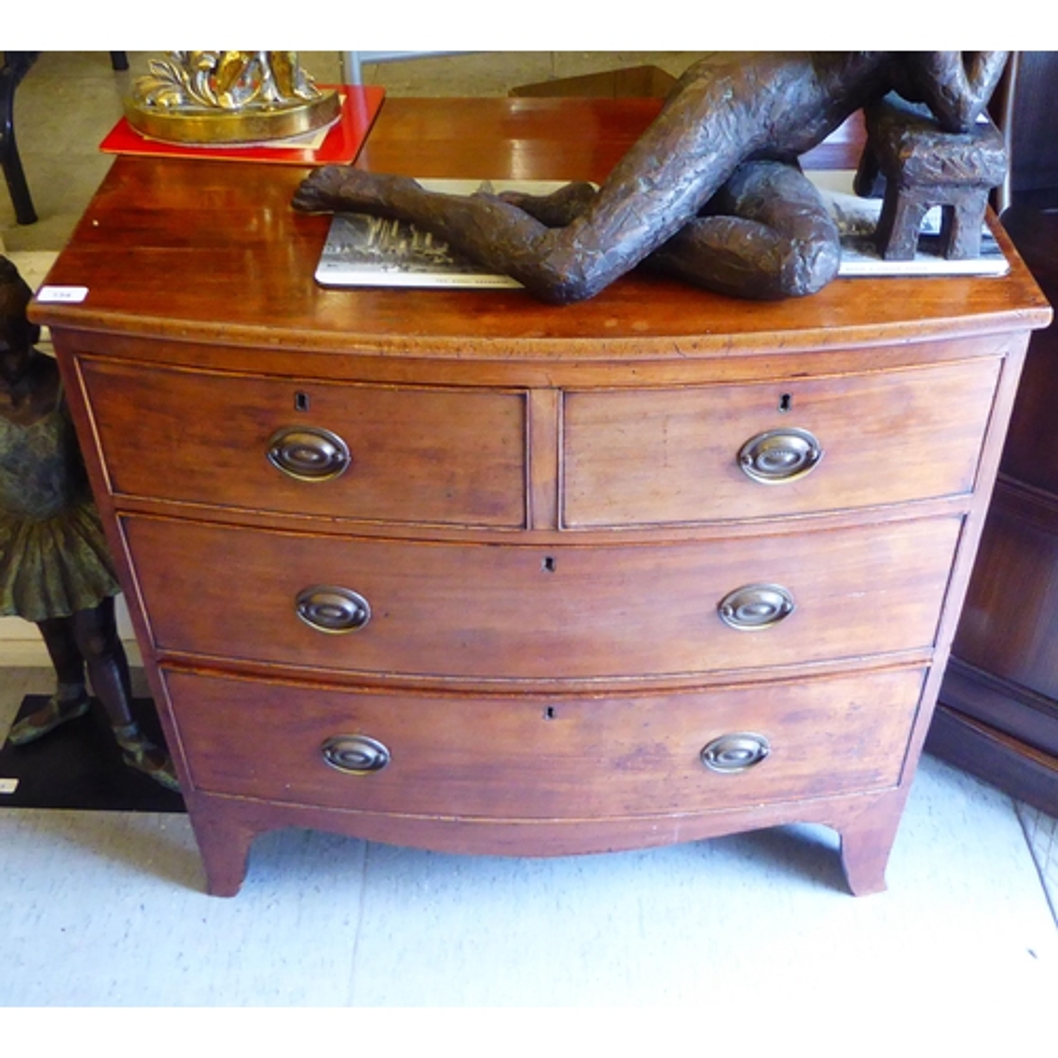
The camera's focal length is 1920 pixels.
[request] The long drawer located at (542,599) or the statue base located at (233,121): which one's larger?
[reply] Probably the long drawer.
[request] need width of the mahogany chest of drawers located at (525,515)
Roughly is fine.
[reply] Somewhere near 1.0 m.
